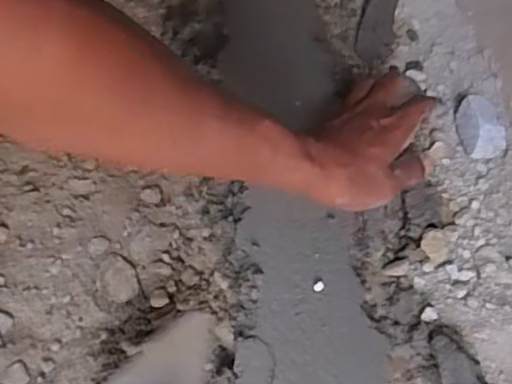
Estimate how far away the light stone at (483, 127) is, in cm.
53.8
